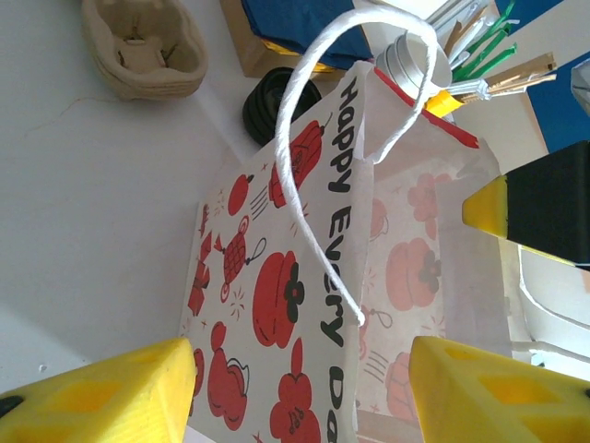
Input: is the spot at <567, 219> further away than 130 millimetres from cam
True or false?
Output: true
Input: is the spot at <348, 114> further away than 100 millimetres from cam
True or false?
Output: true
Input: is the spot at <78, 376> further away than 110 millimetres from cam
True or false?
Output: false
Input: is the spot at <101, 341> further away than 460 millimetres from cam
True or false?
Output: false
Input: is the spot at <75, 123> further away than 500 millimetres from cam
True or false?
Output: false
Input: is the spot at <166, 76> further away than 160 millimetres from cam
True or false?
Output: true
